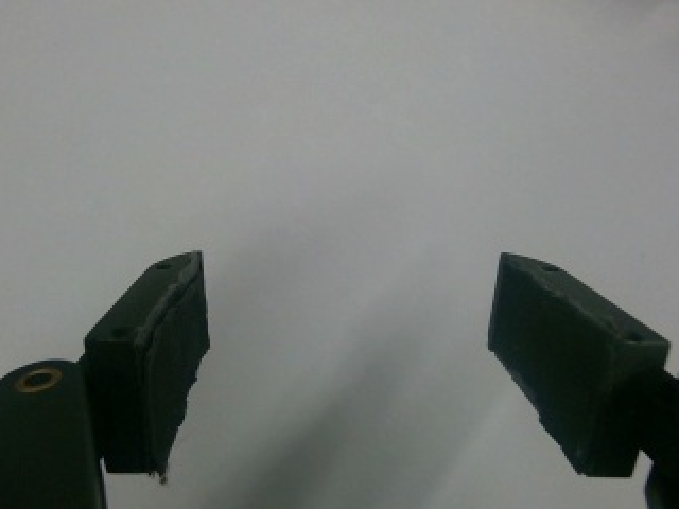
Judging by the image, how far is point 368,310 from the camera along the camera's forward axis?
17.0cm

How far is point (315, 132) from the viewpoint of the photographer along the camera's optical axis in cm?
21.2

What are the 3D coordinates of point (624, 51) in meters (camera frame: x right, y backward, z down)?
(0.157, -0.263, -0.112)

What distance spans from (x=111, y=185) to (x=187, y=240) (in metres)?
0.04

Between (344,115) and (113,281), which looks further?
(344,115)

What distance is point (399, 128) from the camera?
0.22 m

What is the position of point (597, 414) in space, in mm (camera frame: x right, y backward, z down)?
(40, -74, 25)

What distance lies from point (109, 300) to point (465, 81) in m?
0.20

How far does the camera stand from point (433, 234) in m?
0.19

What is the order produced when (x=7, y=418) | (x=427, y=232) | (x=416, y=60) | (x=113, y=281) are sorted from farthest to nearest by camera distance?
(x=416, y=60) → (x=427, y=232) → (x=113, y=281) → (x=7, y=418)

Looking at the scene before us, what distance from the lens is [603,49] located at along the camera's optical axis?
26.3 cm

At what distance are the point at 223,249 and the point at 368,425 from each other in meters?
0.08

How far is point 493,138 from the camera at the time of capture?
0.723ft

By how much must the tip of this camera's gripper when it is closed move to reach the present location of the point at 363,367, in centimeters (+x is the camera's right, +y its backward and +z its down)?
(0.6, -4.5, 3.1)

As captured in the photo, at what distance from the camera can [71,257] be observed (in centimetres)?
16.9

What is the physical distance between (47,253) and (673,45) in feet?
1.10

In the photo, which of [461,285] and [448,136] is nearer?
[461,285]

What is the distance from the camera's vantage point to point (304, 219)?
7.38 inches

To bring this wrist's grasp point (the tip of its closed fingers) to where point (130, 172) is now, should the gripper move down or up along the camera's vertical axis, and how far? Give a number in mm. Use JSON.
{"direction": "up", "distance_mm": 43}

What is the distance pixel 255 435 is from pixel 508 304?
89 millimetres

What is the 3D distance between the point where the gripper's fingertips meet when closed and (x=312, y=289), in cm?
6.0

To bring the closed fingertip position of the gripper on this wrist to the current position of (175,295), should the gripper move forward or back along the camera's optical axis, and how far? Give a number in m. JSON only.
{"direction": "back", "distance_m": 0.031}

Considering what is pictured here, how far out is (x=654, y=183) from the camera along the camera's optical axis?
21.4cm

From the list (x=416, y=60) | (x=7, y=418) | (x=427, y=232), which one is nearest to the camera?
(x=7, y=418)

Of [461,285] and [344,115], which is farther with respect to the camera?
[344,115]

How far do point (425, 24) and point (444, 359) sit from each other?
19.4cm

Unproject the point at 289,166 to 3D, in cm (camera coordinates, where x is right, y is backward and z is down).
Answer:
(-2.2, -20.1, -3.9)
